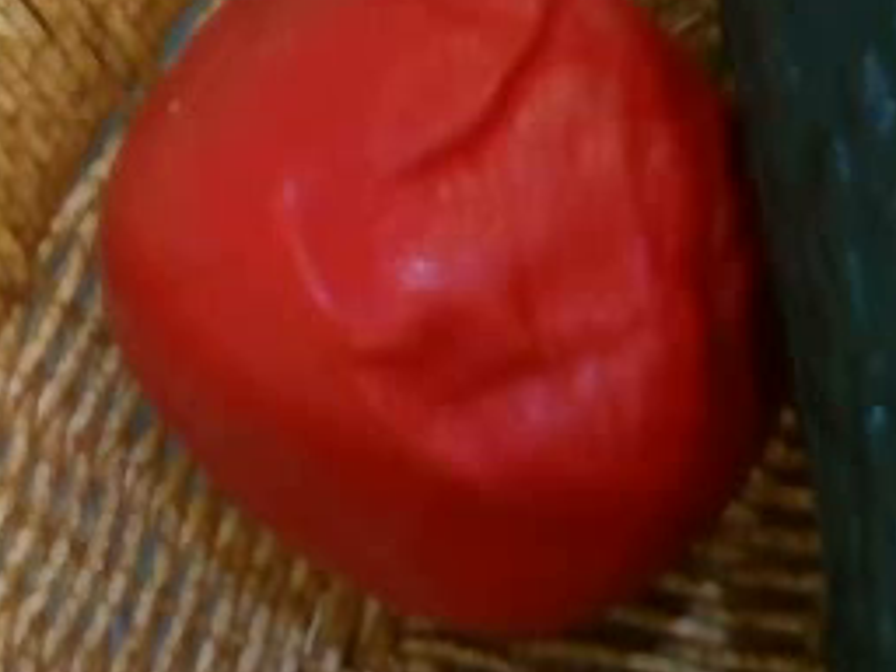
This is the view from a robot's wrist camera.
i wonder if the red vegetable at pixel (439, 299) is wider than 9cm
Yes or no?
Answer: no
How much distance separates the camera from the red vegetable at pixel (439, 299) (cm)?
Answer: ~20.4cm
